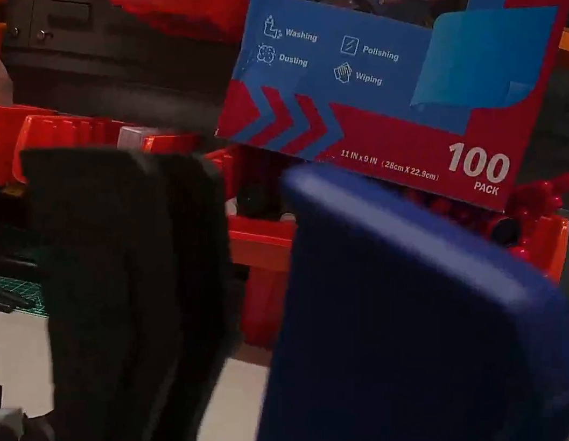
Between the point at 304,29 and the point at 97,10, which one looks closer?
the point at 304,29

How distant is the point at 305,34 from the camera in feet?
1.024

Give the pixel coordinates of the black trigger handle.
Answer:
(116, 342)

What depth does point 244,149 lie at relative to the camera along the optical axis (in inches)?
15.29

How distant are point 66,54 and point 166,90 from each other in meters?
0.119

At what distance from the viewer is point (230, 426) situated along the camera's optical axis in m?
0.294

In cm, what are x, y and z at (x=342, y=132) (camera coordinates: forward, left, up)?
(32.1, -3.5, 5.3)

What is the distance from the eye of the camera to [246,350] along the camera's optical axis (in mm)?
412

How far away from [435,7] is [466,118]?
0.065 metres

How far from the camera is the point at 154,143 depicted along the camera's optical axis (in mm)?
366

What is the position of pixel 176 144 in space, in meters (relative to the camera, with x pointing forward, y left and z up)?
(0.415, 0.083, 0.063)

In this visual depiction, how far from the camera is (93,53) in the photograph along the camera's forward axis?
535 millimetres

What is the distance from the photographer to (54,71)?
542 mm

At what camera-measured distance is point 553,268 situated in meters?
0.334

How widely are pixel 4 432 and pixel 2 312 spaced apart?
32.7 centimetres

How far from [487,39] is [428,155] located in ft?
0.236
